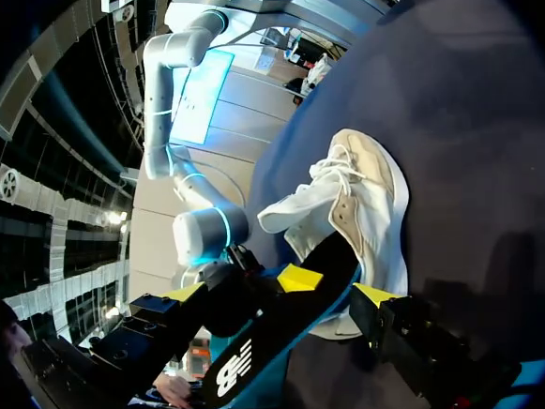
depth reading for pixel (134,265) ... 1.91 metres
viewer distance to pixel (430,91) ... 0.17 metres
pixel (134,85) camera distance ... 4.25 metres
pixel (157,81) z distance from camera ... 0.41 metres
